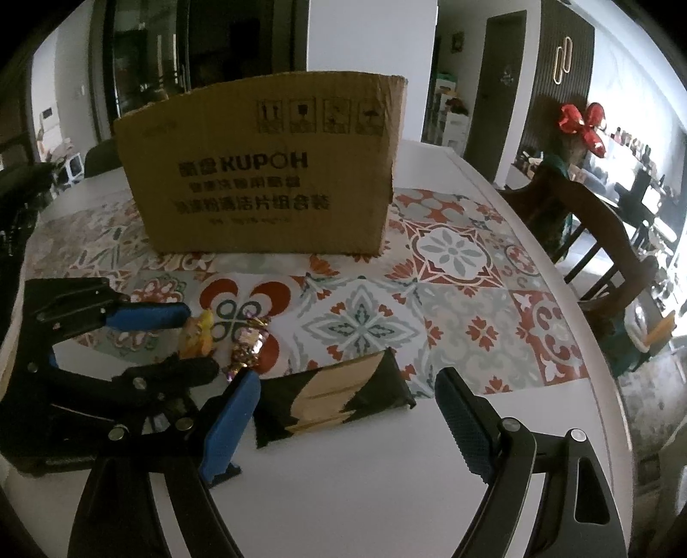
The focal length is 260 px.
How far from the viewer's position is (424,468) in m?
0.116

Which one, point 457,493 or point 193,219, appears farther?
point 193,219

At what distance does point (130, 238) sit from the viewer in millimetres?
250

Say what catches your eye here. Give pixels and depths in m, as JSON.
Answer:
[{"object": "bench", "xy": [387, 481], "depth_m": 0.112}, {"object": "dark packet", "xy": [331, 401], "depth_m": 0.130}]

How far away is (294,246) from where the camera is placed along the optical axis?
0.726 ft

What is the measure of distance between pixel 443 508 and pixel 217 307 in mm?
201

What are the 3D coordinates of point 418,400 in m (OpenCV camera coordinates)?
(0.042, 0.062, 0.145)

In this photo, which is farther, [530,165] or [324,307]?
[530,165]

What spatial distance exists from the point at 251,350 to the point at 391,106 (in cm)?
17.4

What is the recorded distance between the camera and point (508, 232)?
0.282 meters

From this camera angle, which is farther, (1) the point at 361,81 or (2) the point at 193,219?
(2) the point at 193,219

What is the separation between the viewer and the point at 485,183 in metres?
0.383

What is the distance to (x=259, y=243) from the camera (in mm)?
217

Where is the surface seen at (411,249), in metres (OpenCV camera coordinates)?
(0.060, -0.043, 0.243)

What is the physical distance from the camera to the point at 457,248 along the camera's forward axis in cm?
24.9

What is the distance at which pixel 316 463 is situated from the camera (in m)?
0.118

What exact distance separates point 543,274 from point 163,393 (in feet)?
1.104

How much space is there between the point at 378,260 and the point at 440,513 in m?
0.196
